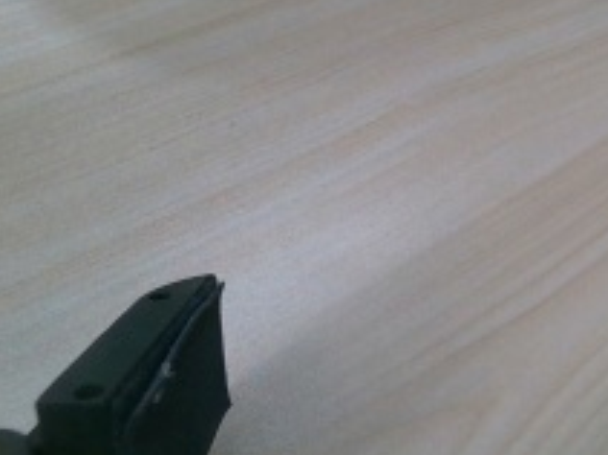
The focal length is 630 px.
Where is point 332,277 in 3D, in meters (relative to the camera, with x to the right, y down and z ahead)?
(0.007, 0.012, 0.148)

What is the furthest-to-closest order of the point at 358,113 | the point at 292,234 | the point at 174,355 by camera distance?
the point at 358,113
the point at 292,234
the point at 174,355

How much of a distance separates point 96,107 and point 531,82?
0.125m

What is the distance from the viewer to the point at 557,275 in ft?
0.520

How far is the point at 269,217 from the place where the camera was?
152mm

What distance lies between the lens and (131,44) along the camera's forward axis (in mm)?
169

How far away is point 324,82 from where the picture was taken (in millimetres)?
175

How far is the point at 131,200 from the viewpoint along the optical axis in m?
0.149

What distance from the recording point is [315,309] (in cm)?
14.3

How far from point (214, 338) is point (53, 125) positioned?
85mm

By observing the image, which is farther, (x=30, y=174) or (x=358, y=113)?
(x=358, y=113)

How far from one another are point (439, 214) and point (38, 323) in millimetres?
96

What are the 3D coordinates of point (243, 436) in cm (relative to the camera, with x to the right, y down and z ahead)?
(-1.2, 4.3, 12.7)

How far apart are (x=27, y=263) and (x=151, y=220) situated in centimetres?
2.7

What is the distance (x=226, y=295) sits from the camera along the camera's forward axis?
141mm

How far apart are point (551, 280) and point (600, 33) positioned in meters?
0.102

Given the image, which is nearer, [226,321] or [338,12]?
[226,321]

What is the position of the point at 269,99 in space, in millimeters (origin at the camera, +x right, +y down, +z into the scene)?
(-8, -33, 169)

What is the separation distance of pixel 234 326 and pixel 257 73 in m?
0.072

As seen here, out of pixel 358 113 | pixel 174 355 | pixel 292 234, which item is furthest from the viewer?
pixel 358 113

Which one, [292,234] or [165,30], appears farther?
[165,30]

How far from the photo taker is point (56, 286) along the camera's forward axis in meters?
0.136

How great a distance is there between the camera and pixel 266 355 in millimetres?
136
